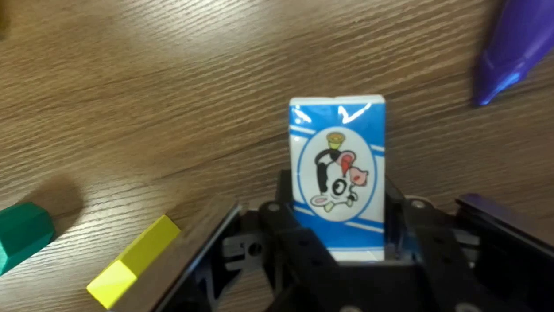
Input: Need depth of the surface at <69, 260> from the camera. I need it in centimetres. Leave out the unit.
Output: 25.2
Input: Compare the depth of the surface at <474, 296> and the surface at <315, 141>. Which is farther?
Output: surface at <315, 141>
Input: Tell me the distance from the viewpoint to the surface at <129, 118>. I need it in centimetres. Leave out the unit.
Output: 22.0
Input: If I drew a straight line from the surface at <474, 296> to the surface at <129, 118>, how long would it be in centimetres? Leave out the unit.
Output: 21.3
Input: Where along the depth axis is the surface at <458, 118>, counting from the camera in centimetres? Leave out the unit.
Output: 19.7
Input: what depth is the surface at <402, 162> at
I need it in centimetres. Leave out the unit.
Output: 20.6
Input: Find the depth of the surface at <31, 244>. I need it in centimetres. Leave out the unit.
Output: 22.6
